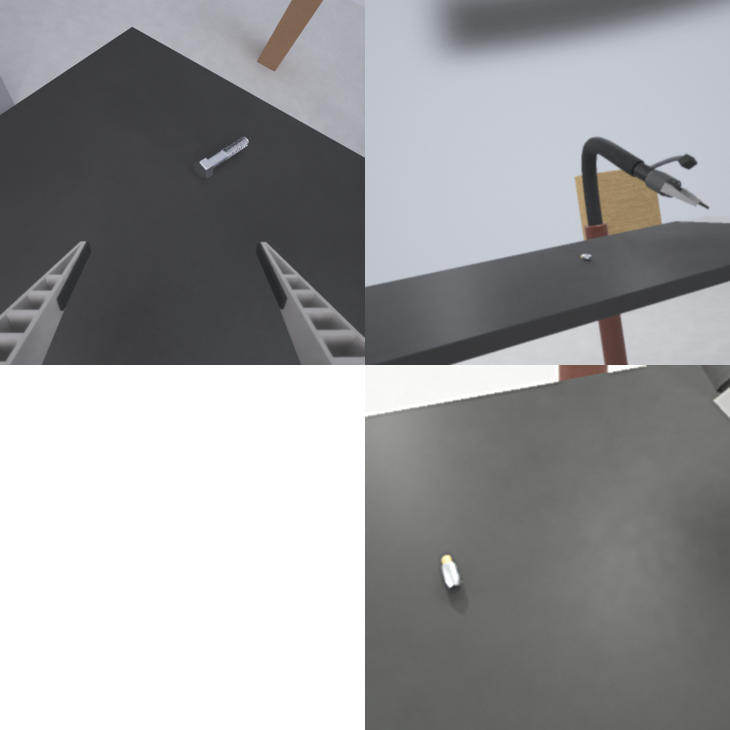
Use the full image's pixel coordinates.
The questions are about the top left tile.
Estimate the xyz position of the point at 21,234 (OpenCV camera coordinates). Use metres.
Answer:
(-0.120, 0.039, 0.170)

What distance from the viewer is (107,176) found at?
0.210m

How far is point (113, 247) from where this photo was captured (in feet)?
0.598

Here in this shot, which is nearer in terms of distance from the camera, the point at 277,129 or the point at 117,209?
the point at 117,209

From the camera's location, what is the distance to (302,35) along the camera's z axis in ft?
7.062

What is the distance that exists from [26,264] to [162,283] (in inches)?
3.89

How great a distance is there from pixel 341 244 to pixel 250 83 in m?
1.537

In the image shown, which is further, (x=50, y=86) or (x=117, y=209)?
(x=50, y=86)

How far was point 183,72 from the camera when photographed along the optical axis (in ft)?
1.024

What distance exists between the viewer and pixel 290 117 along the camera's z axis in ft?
1.071

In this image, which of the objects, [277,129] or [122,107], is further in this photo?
[277,129]

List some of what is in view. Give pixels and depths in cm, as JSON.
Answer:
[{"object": "bolt", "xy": [208, 164], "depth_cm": 22.3}]

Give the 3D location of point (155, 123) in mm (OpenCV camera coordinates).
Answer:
(-30, -66, 256)

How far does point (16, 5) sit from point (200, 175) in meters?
1.778

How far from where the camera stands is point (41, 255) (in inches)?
6.58

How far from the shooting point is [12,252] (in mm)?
163

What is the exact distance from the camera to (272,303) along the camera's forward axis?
194 millimetres

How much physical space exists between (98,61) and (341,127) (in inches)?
70.46
